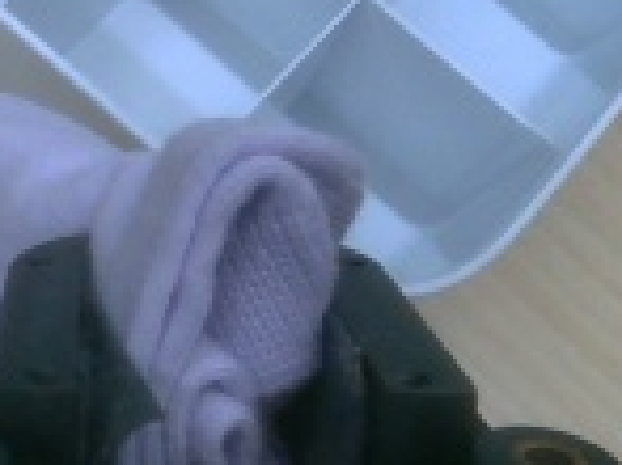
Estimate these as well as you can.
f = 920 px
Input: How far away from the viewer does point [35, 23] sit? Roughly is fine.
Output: 24 centimetres
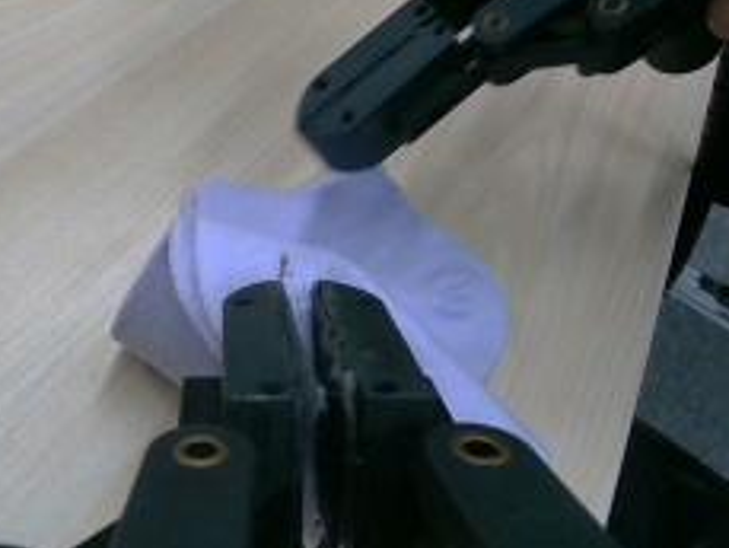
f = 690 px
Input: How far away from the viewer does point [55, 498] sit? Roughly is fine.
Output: 14 centimetres
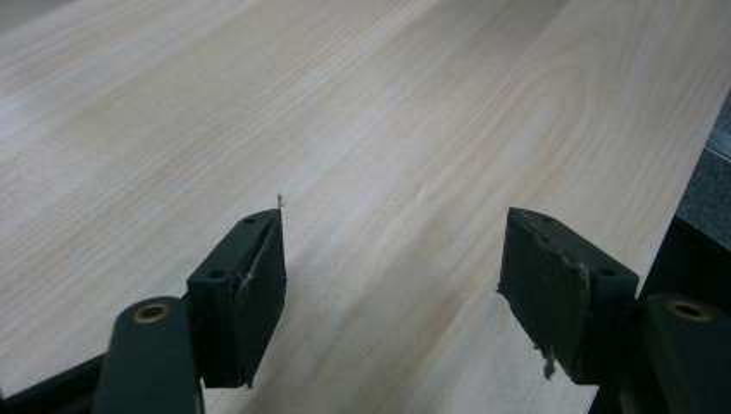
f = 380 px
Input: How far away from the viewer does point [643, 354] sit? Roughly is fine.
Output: 6 centimetres
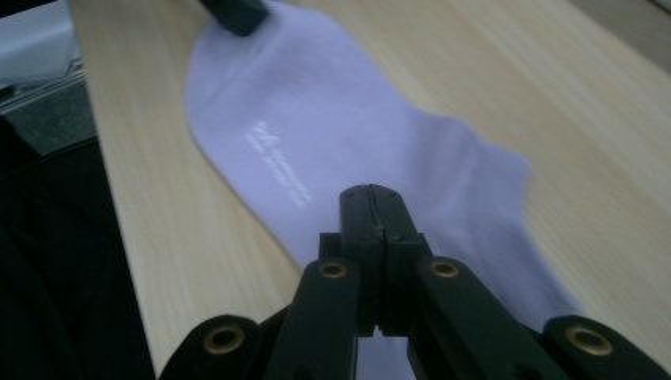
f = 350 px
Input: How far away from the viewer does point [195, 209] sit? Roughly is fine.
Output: 14 centimetres
